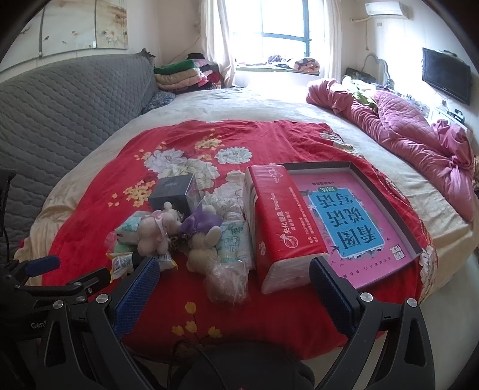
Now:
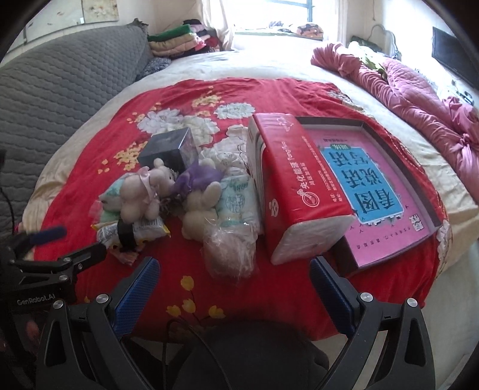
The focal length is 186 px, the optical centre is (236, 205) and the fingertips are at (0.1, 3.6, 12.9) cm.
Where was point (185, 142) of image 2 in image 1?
[190, 188]
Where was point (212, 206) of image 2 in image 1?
[213, 245]
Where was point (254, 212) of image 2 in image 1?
[247, 251]
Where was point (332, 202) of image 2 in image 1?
[309, 243]
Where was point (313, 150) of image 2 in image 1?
[297, 199]
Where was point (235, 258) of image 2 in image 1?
[231, 287]
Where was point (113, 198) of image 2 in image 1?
[128, 233]
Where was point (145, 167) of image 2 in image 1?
[158, 211]
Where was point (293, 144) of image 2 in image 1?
[280, 195]
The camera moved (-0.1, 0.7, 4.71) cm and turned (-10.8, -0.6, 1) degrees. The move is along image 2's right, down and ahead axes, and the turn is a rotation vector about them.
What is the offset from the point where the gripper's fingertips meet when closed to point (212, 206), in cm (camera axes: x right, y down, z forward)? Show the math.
Same point in image 1: (213, 245)
Lens distortion: small
Corrected for the turn = (213, 245) rotated by (10.8, 0.6, -1) degrees = (216, 210)
Disparity in x = 216 − 212 = 4 px, too small to triangulate
Depth by eye ≈ 20.6 cm
Right of the camera = (x − centre x) × depth / focal length = (212 − 236) × 20.6 / 186 = -2.7 cm
Down from the camera = (y − centre y) × depth / focal length = (206 − 205) × 20.6 / 186 = 0.1 cm
From the fingertips = (right, down, depth) − fingertips = (-2.7, 0.1, 20.6) − (0.1, 3.6, 12.9) = (-2.8, -3.5, 7.7) cm
Between the fingers? no
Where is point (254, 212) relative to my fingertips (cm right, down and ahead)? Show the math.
Same point in image 1: (247, 251)
Lens distortion: small
Corrected for the turn = (247, 251) rotated by (10.8, 0.6, -1) degrees = (249, 215)
Disparity in x = 249 − 254 = -5 px, too small to triangulate
Depth by eye ≈ 20.1 cm
Right of the camera = (x − centre x) × depth / focal length = (254 − 236) × 20.1 / 186 = 1.9 cm
Down from the camera = (y − centre y) × depth / focal length = (212 − 205) × 20.1 / 186 = 0.8 cm
From the fingertips = (right, down, depth) − fingertips = (1.9, 0.8, 20.1) − (0.1, 3.6, 12.9) = (1.8, -2.8, 7.2) cm
Between the fingers? no
